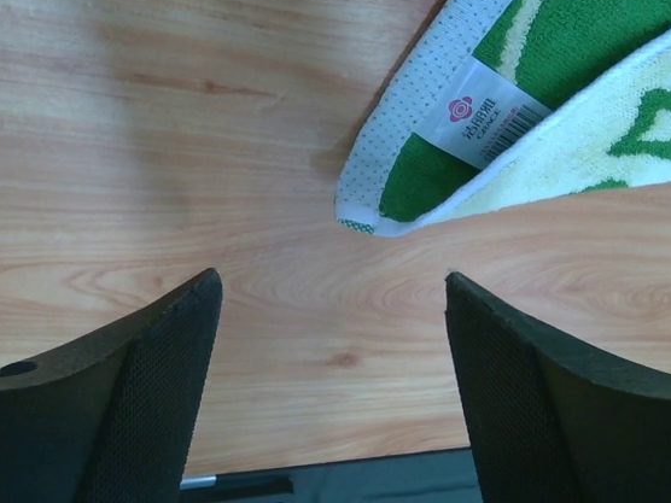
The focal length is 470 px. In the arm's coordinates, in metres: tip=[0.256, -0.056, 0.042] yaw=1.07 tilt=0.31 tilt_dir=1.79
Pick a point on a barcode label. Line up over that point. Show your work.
Barcode label: pixel (524, 117)
Going straight down, the gripper lands at: (310, 214)
Offset right in the picture ≈ 0.076 m
Offset up in the picture ≈ 0.035 m
Picture right, in the arm's axes = (cos(yaw), sin(yaw)) = (cos(1.07), sin(1.07)) = (0.480, 0.877)
Picture up, in the arm's axes = (-sin(yaw), cos(yaw)) = (-0.877, 0.480)
Move = offset right · picture right + offset up · picture up = 0.076 · (0.480, 0.877) + 0.035 · (-0.877, 0.480) = (0.006, 0.083) m
New position = tip + move = (0.256, -0.056) + (0.006, 0.083) = (0.262, 0.027) m
Distance to move = √(0.006² + 0.083²) = 0.083 m
Lined up already (within 0.02 m)? 0.083 ≥ 0.02, so no
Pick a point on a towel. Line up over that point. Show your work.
Towel: pixel (559, 77)
Going straight down, the gripper lands at: (310, 214)
Offset right in the picture ≈ 0.085 m
Offset up in the picture ≈ 0.048 m
Picture right, in the arm's axes = (cos(yaw), sin(yaw)) = (cos(1.07), sin(1.07)) = (0.480, 0.877)
Picture up, in the arm's axes = (-sin(yaw), cos(yaw)) = (-0.877, 0.480)
Move = offset right · picture right + offset up · picture up = 0.085 · (0.480, 0.877) + 0.048 · (-0.877, 0.480) = (-0.001, 0.098) m
New position = tip + move = (0.256, -0.056) + (-0.001, 0.098) = (0.255, 0.042) m
Distance to move = √((-0.001)² + 0.098²) = 0.098 m
Lined up already (within 0.02 m)? 0.098 ≥ 0.02, so no
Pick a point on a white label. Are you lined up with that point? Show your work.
White label: pixel (484, 113)
Going straight down, the gripper lands at: (310, 214)
Offset right in the picture ≈ 0.060 m
Offset up in the picture ≈ 0.038 m
Picture right, in the arm's axes = (cos(yaw), sin(yaw)) = (cos(1.07), sin(1.07)) = (0.480, 0.877)
Picture up, in the arm's axes = (-sin(yaw), cos(yaw)) = (-0.877, 0.480)
Move = offset right · picture right + offset up · picture up = 0.060 · (0.480, 0.877) + 0.038 · (-0.877, 0.480) = (-0.005, 0.071) m
New position = tip + move = (0.256, -0.056) + (-0.005, 0.071) = (0.251, 0.015) m
Distance to move = √((-0.005)² + 0.071²) = 0.071 m
Lined up (within 0.02 m)? 0.071 ≥ 0.02, so no
